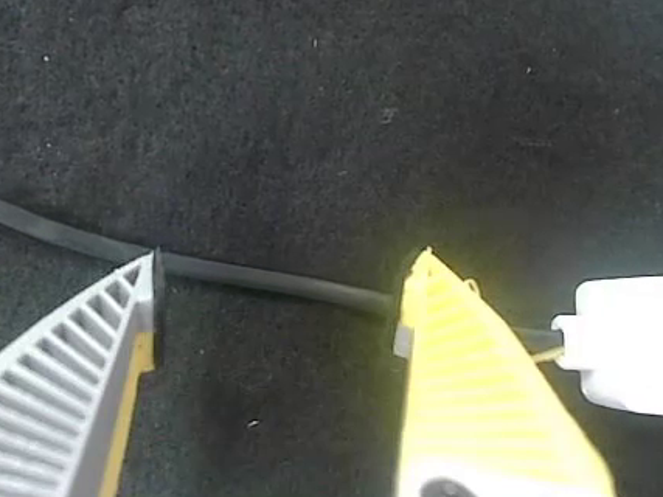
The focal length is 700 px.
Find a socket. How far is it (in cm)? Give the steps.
Pixel: (659, 342)
Opposite edges: (650, 277), (650, 413)
Apparent span = 413 - 277 = 136 px
Physical span ≈ 2.8 cm
Distance = focal length · physical span / apparent span = 700 · 2.8 / 136 = 14.4 cm
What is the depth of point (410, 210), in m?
0.16
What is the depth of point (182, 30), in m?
0.17
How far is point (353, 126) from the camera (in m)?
0.17
